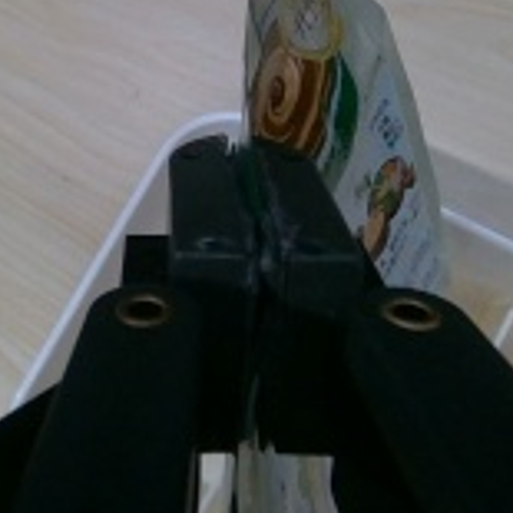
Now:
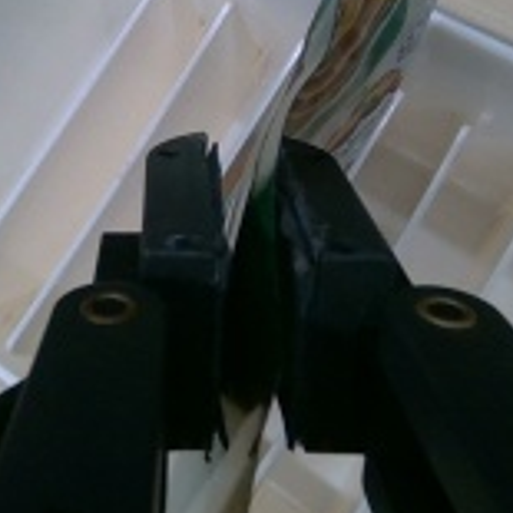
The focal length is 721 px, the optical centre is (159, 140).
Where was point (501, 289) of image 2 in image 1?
out of view
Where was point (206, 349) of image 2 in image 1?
on the gripper
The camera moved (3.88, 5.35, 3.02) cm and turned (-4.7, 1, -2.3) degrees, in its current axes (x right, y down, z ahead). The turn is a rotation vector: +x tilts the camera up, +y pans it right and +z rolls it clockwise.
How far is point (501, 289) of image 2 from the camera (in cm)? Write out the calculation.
Same point in image 1: out of view, so can't triangulate
Depth: about 23.6 cm
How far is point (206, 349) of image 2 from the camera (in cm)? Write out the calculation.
Same point in image 1: it moves with the camera, so can't triangulate
Depth: about 7.7 cm
